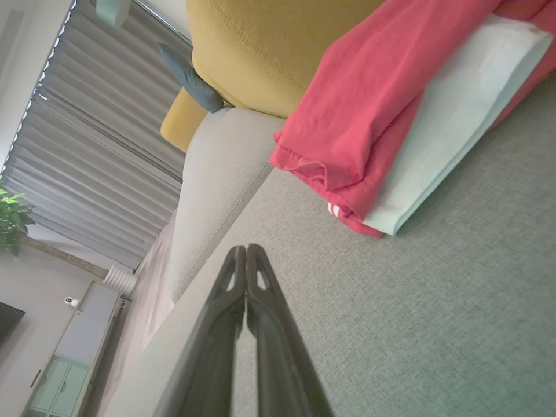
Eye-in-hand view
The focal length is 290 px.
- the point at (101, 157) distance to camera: 341 cm
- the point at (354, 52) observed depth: 21 cm
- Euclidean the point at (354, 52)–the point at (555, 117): 12 cm
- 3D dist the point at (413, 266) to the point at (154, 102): 383 cm
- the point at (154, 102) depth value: 340 cm
